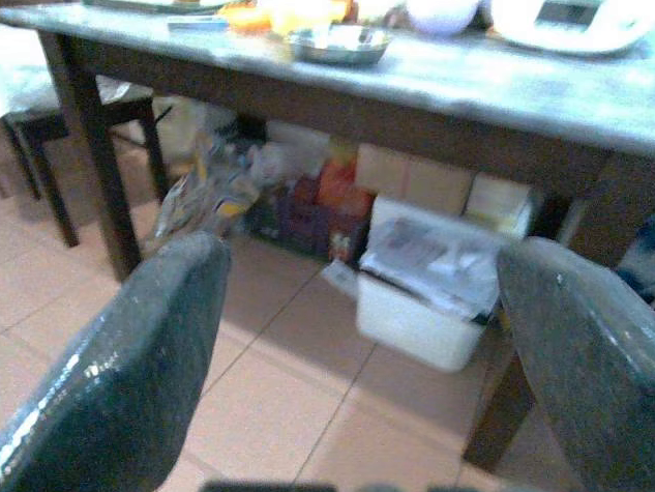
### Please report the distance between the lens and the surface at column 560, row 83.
553 millimetres

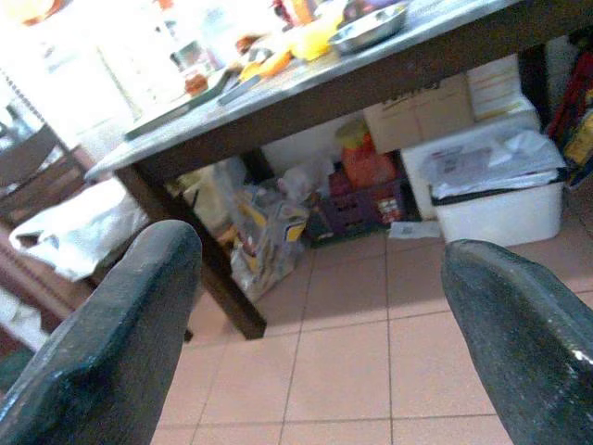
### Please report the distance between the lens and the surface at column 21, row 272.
1265 millimetres

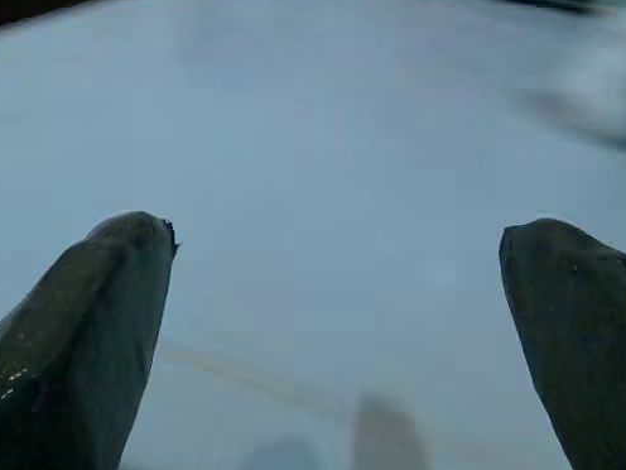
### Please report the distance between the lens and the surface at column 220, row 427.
141 millimetres

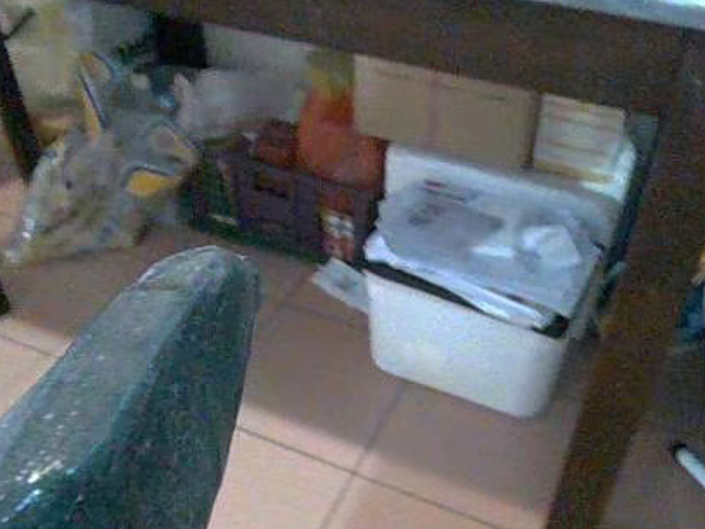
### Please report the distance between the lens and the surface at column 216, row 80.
1292 millimetres

